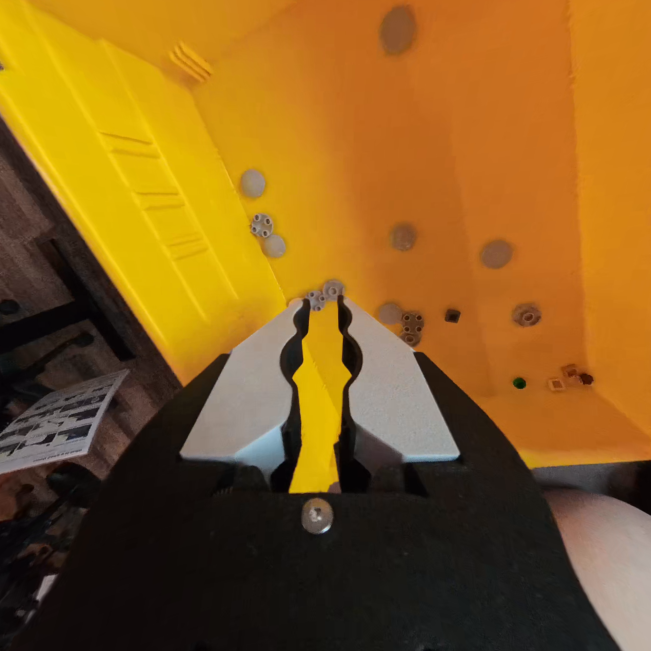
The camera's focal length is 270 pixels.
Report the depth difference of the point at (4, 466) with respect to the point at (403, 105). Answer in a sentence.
The distance from the camera to the point at (4, 466) exceeds that to the point at (403, 105) by 0.582 m.
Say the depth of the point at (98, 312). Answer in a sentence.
Relative to the camera, the point at (98, 312) sits at a depth of 1.171 m.
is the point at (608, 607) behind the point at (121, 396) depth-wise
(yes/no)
no
